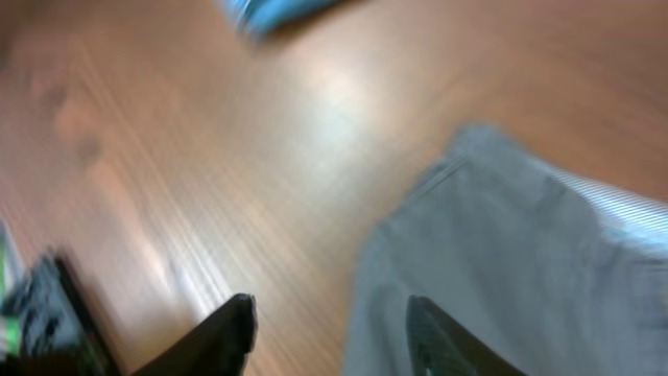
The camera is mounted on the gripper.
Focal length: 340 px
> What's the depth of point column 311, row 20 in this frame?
Around 15.0 in.
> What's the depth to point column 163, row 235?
Around 14.7 in.
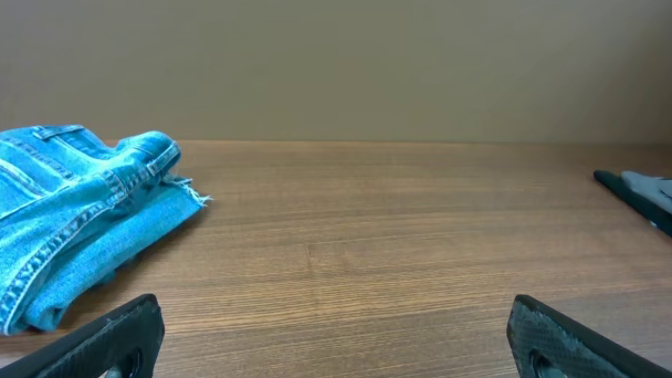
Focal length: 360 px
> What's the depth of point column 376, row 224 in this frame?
Around 16.9 in.
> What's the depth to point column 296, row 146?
Around 23.8 in.
